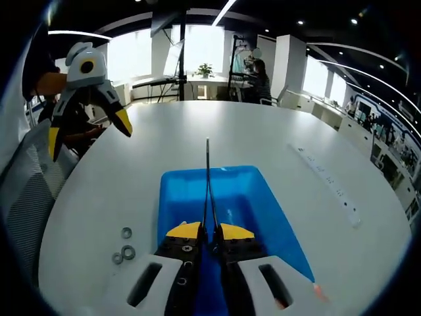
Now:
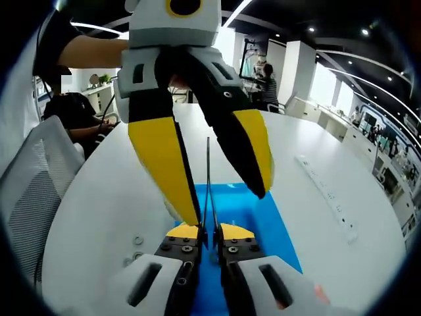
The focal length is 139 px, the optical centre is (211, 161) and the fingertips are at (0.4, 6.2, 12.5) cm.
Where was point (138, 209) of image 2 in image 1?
[129, 203]
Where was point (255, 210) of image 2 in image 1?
[250, 197]
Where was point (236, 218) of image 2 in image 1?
[231, 206]
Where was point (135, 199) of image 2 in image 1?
[126, 193]
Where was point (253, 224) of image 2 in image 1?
[249, 212]
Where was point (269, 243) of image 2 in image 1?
[267, 231]
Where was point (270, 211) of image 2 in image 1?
[265, 196]
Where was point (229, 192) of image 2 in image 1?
[222, 177]
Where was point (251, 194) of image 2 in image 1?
[244, 178]
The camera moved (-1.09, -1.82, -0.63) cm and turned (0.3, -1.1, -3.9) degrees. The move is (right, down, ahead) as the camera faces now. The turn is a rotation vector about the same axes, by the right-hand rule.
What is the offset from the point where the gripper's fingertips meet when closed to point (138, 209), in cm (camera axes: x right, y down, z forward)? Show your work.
Same point in image 1: (129, 203)
Lens distortion: too large to triangulate
Depth by eye ≈ 18.3 cm
Right of the camera ≈ -11.2 cm
Down from the camera ≈ 7.4 cm
Offset = (right, down, depth) - fingertips = (-11.2, 7.4, 18.3) - (0.4, 6.2, 12.5) = (-11.6, 1.2, 5.8) cm
Would the fingertips close on that exact spot? no
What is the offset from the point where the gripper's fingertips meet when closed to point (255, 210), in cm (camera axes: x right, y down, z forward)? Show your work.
Same point in image 1: (250, 197)
Lens distortion: small
Corrected for the turn = (250, 197) rotated by (-0.3, 1.1, 3.9) degrees = (250, 201)
Parallax in y = 201 - 210 = -9 px, too small to triangulate
Depth by eye ≈ 19.1 cm
Right of the camera ≈ 6.6 cm
Down from the camera ≈ 7.4 cm
Offset = (right, down, depth) - fingertips = (6.6, 7.4, 19.1) - (0.4, 6.2, 12.5) = (6.2, 1.2, 6.6) cm
Would the fingertips close on that exact spot? no
